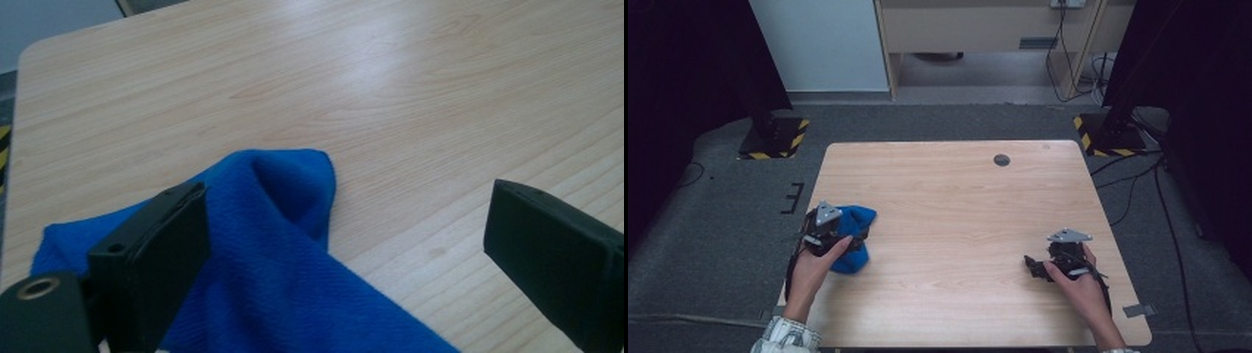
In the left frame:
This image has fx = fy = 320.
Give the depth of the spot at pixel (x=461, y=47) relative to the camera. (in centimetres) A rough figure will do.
Around 28 centimetres
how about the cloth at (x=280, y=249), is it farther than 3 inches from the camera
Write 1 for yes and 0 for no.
1
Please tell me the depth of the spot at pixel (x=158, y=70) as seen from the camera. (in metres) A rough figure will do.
Around 0.28 metres
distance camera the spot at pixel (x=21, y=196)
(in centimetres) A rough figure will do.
Around 21 centimetres
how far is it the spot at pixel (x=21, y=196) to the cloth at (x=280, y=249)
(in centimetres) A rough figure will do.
Around 19 centimetres
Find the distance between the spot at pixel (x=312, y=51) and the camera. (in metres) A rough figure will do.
Around 0.29 metres
